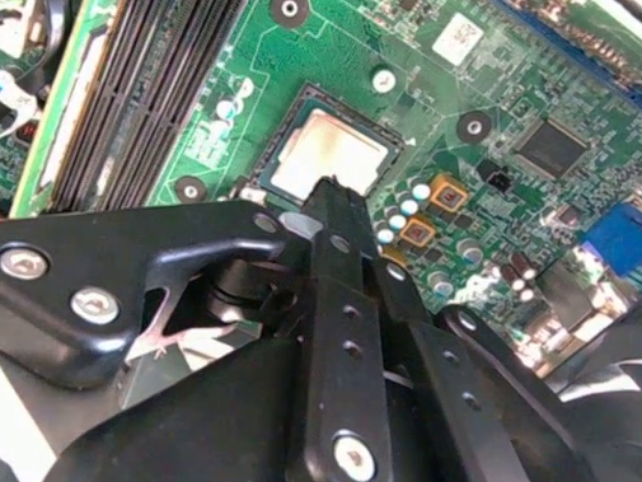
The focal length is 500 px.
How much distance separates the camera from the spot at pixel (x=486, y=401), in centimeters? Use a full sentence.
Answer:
From the lens, the spot at pixel (x=486, y=401) is about 8.8 centimeters away.
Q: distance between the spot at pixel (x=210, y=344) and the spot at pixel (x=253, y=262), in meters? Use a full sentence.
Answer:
Going straight from the spot at pixel (x=210, y=344) to the spot at pixel (x=253, y=262) covers 0.104 meters.
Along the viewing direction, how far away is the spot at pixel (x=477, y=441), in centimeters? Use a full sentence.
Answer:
The camera sees the spot at pixel (x=477, y=441) at a depth of 7.7 centimeters.
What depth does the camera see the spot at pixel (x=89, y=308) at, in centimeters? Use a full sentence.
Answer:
The spot at pixel (x=89, y=308) lies at roughly 6.9 centimeters from the camera.
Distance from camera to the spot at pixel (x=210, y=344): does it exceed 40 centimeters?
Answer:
Nope.
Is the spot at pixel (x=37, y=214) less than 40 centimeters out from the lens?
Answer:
Yep.
